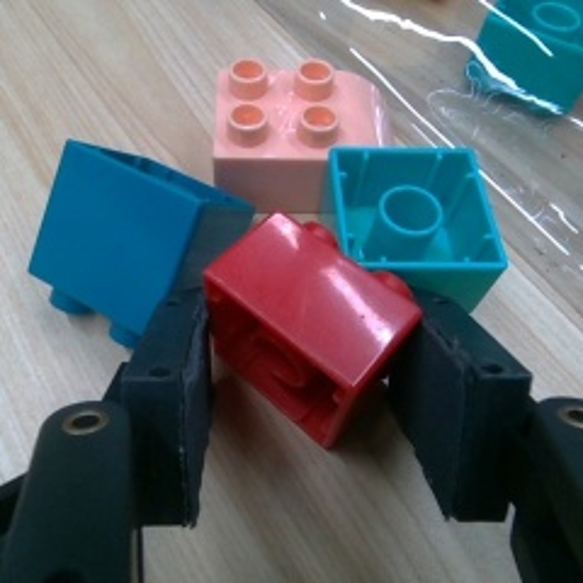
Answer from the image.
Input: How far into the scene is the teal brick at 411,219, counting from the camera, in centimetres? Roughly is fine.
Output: About 11 cm from the camera.
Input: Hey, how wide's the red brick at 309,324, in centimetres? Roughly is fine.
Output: Roughly 3 cm.
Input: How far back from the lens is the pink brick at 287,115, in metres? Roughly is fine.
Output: That's 0.12 m.
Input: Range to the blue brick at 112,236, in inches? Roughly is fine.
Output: Its depth is about 4 in.
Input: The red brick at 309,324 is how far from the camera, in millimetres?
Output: About 74 mm from the camera.
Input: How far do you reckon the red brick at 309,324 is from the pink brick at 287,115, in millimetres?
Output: That's roughly 67 mm.
